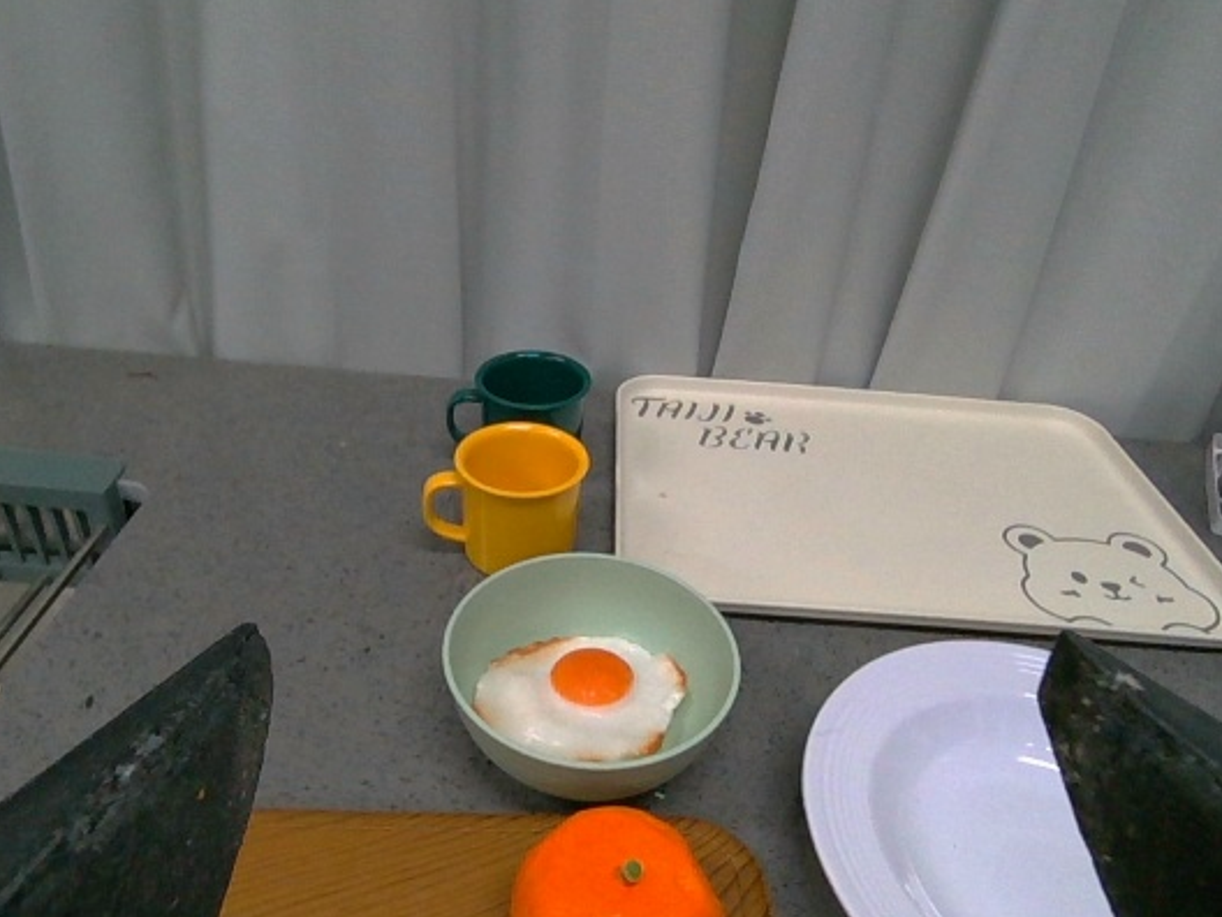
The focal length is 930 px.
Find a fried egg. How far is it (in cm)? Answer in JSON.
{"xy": [589, 698], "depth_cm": 43.4}
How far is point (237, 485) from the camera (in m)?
0.620
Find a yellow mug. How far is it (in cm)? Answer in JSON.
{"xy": [514, 475], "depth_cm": 55.8}
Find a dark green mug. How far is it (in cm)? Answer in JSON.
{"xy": [535, 385], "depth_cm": 63.8}
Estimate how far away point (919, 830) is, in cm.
40.6
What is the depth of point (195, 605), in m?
0.515
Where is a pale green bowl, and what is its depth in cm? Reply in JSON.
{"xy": [561, 593], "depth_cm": 47.4}
